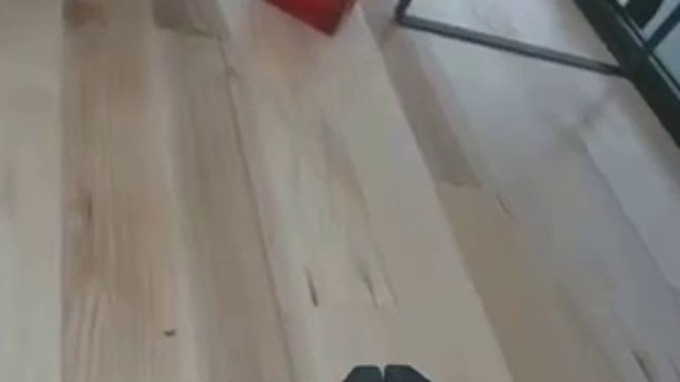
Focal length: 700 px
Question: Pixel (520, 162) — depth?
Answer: Around 39.8 centimeters

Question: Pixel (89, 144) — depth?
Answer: Around 27.8 centimeters

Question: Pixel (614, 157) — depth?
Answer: Around 44.7 centimeters

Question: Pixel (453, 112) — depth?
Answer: Around 40.6 centimeters

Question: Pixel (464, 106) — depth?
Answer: Around 41.5 centimeters

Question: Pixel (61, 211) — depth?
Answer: Around 25.0 centimeters

